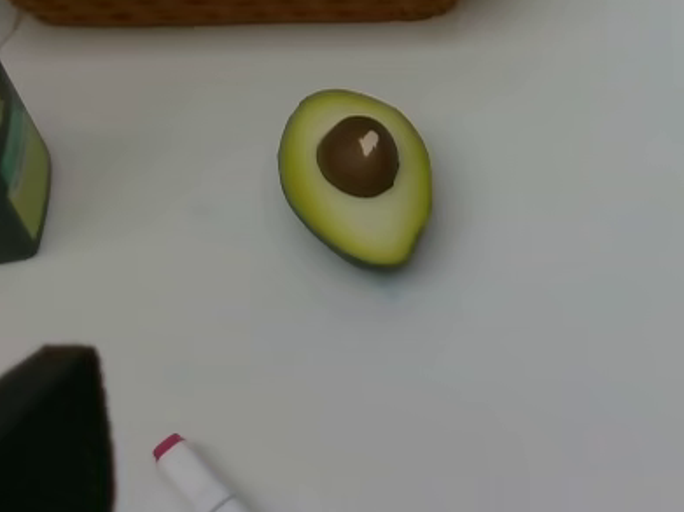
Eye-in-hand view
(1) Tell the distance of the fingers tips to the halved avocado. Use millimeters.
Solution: Close to 325 mm.
